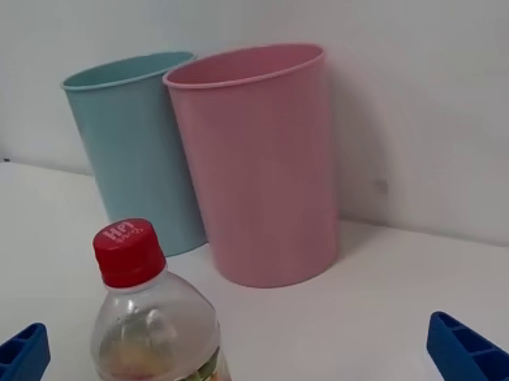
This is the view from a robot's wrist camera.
Left or right: which direction should I push the bottle near [159, 356] to widen its gap from the photo's centre line?
Left
If the image centre were the origin and the x-axis pointed right, would the bottle near [159, 356]'s x value be positive or negative?
Negative
